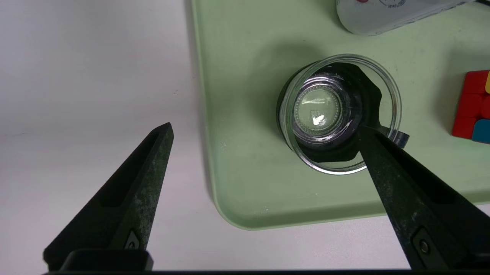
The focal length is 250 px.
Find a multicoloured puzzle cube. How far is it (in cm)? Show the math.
Pixel: (472, 122)
Opposite edges: (471, 71), (471, 139)
Apparent size = 139 - 71 = 68 px
Real size ≈ 5.5 cm
Depth = focal length * real size / apparent size = 250 * 5.5 / 68 = 20.2 cm
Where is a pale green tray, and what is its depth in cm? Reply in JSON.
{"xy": [264, 36], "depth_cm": 18.8}
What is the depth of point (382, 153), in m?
0.10
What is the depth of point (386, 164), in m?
0.10
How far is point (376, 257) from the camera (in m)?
0.24
